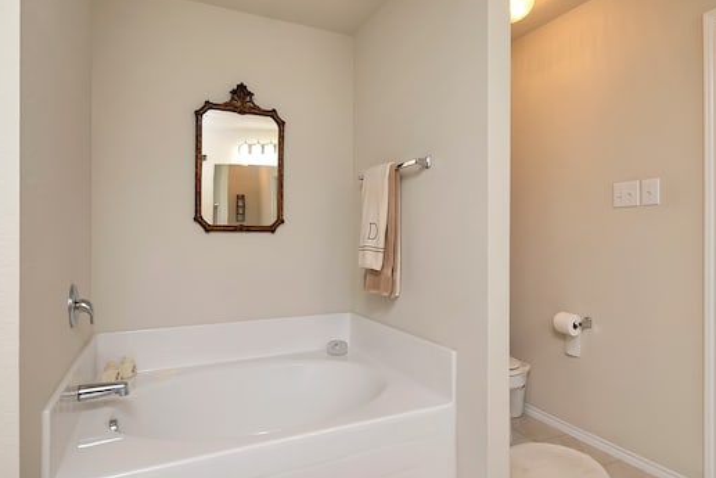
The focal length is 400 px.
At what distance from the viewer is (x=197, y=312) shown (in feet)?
6.88

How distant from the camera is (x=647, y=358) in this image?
6.47 feet

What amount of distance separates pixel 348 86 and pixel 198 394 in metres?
1.97

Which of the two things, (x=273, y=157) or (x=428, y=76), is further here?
(x=273, y=157)

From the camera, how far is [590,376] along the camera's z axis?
222 cm

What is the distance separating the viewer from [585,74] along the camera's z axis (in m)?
2.25

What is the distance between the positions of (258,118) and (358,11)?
0.82 meters

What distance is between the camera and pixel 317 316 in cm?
241

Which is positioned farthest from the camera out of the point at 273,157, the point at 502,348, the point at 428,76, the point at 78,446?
the point at 273,157

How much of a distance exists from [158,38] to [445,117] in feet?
4.98

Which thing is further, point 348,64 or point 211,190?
point 348,64

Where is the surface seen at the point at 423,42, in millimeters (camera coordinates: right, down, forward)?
(298, -920, 1881)

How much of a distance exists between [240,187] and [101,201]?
0.68 m

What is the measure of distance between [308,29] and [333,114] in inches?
20.2

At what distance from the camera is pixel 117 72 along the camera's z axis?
1.90 metres

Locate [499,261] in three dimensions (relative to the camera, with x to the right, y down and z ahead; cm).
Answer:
(53, 9, 154)

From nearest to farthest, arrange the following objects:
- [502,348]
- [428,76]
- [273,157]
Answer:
[502,348]
[428,76]
[273,157]

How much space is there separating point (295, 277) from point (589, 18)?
2.17 m

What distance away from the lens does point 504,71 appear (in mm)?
1548

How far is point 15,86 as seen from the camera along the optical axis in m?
0.87

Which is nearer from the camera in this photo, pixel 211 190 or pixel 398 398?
pixel 398 398

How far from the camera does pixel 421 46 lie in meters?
1.89

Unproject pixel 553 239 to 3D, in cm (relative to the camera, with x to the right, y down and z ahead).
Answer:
(116, 0, 245)
